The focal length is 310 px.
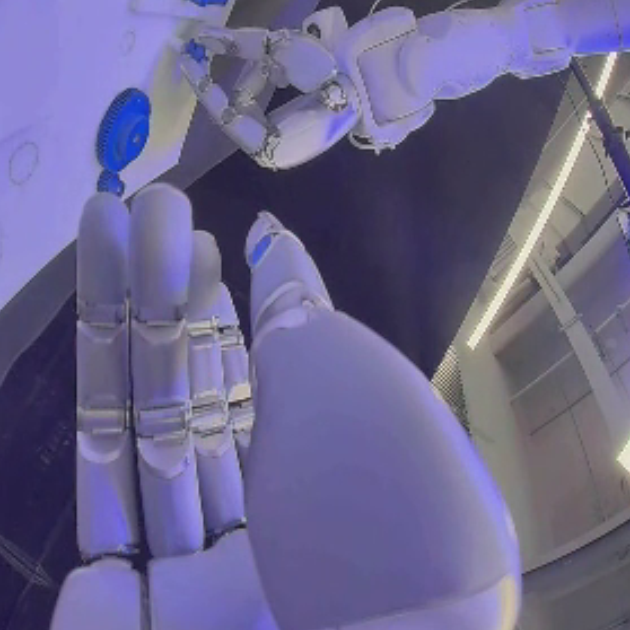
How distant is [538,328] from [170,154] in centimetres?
314.7

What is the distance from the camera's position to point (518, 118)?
918mm

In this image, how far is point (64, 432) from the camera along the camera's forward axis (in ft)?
1.864

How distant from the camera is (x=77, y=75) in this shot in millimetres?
136

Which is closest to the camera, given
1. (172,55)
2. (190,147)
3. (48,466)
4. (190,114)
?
(172,55)

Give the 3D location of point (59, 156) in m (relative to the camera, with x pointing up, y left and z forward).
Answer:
(0.093, 0.178, 0.158)

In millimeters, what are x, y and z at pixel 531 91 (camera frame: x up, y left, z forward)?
(705, -839, 893)

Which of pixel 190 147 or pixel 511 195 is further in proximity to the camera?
pixel 511 195

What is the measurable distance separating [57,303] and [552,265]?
343.1cm

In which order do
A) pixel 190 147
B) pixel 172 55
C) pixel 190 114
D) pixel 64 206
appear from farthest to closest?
pixel 190 147 > pixel 190 114 > pixel 172 55 > pixel 64 206

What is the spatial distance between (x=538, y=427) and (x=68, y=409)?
3.045m

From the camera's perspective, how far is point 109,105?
18.5 centimetres

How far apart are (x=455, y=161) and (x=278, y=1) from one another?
73.8cm

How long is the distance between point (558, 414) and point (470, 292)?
188.3 centimetres

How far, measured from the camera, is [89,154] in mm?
192

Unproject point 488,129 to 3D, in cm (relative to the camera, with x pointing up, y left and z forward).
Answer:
(52.9, -61.1, 90.5)

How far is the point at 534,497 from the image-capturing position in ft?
6.217

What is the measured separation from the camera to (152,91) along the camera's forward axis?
234 mm

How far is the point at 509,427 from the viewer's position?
82.55 inches

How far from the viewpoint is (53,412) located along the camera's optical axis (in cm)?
56.6

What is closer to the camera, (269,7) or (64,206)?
(64,206)

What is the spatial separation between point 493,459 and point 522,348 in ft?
4.269
